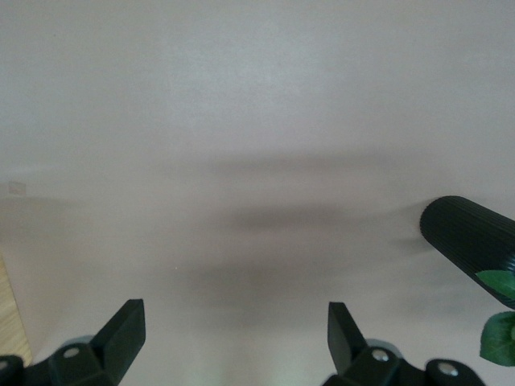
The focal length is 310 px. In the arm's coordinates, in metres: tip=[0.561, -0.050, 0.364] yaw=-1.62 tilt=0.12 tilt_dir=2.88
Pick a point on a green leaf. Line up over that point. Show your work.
Green leaf: at (499, 338)
Going straight down, the gripper lands at: (256, 179)
Gap right in the picture ≈ 0.242 m
Gap up in the picture ≈ -0.114 m
Picture right, in the arm's axes = (cos(yaw), sin(yaw)) = (cos(-1.62), sin(-1.62)) = (-0.049, -0.999)
Picture up, in the arm's axes = (-sin(yaw), cos(yaw)) = (0.999, -0.049)
Move = gap right × picture right + gap up × picture up = 0.242 × (-0.049, -0.999) + (-0.114) × (0.999, -0.049) = (-0.126, -0.236) m
New position = tip + move = (0.561, -0.050) + (-0.126, -0.236) = (0.435, -0.286) m
Distance to move = √((-0.126)² + (-0.236)²) = 0.268 m
Lined up to begin with (within 0.02 m)? 0.268 ≥ 0.02, so no
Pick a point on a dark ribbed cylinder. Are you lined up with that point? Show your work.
Dark ribbed cylinder: at (467, 244)
Going straight down, the gripper lands at: (256, 179)
Gap right in the picture ≈ 0.280 m
Gap up in the picture ≈ -0.066 m
Picture right, in the arm's axes = (cos(yaw), sin(yaw)) = (cos(-1.62), sin(-1.62)) = (-0.049, -0.999)
Picture up, in the arm's axes = (-sin(yaw), cos(yaw)) = (0.999, -0.049)
Move = gap right × picture right + gap up × picture up = 0.280 × (-0.049, -0.999) + (-0.066) × (0.999, -0.049) = (-0.080, -0.276) m
New position = tip + move = (0.561, -0.050) + (-0.080, -0.276) = (0.481, -0.326) m
Distance to move = √((-0.080)² + (-0.276)²) = 0.287 m
Lined up (within 0.02 m)? 0.287 ≥ 0.02, so no
